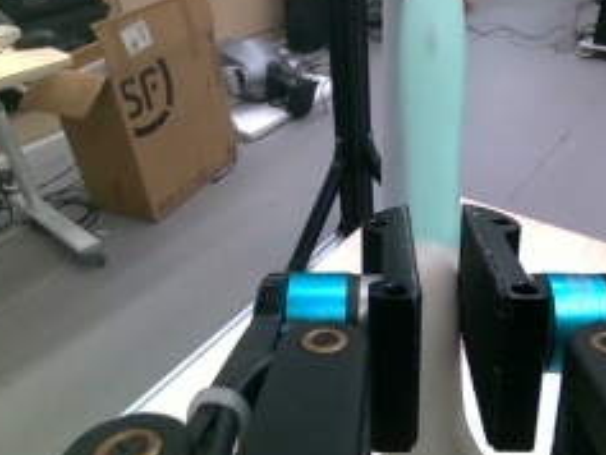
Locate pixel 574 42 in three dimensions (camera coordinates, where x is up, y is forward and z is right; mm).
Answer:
(1156, 3244, 1683)

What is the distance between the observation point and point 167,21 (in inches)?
72.28

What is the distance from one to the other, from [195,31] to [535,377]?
2.046 metres

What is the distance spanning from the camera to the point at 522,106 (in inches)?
100.89

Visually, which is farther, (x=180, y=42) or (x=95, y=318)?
(x=180, y=42)

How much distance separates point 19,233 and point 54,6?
3.477 ft

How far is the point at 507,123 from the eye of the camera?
2.426m

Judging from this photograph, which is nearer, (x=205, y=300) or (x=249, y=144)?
(x=205, y=300)

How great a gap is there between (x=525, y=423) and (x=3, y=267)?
2.044 m

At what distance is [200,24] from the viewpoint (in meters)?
1.969

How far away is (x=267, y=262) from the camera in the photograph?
1.780m

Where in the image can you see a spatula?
(433, 88)

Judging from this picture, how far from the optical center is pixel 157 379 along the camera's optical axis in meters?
1.437

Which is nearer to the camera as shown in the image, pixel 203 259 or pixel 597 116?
pixel 203 259

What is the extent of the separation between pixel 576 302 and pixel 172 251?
6.071 feet

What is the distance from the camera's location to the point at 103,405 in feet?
4.571

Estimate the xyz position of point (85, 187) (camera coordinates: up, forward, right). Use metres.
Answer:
(0.141, 2.091, -0.757)

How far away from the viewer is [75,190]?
225.0 cm
